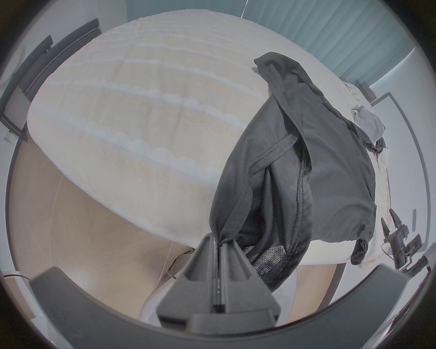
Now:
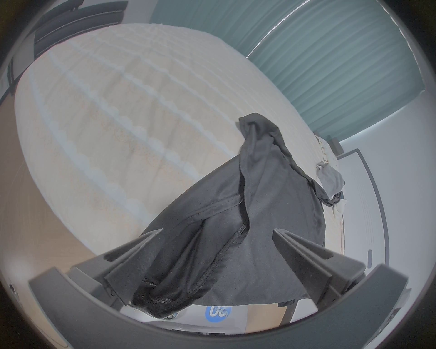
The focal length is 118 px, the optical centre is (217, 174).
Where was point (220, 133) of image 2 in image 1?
[235, 77]
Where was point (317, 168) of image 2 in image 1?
[353, 112]
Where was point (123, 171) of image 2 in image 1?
[143, 127]
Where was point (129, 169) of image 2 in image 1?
[149, 124]
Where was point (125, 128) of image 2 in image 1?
[138, 95]
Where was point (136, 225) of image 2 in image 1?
[164, 174]
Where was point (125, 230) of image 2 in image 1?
[152, 182]
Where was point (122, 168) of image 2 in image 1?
[142, 125]
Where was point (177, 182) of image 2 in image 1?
[202, 124]
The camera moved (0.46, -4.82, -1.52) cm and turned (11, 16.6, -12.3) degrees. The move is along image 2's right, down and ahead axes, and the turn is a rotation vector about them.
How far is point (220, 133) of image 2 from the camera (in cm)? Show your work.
Match in image 1: (235, 77)
Lens distortion: too large to triangulate
Estimated depth ≈ 21.4 cm
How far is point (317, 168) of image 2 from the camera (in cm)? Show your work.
Match in image 1: (353, 112)
Lens distortion: too large to triangulate
Estimated depth ≈ 57.0 cm
